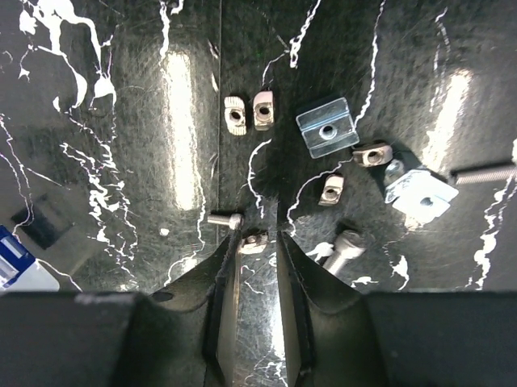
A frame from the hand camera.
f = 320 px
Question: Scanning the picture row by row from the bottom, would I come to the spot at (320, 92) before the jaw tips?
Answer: No.

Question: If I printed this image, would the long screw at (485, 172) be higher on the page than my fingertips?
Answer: Yes.

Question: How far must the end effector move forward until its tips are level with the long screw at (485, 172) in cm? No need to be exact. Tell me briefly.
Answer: About 1 centimetre.

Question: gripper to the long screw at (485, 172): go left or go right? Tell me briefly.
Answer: From what I can see, right.

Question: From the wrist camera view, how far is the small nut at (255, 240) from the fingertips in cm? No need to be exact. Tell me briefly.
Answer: Approximately 1 centimetre.

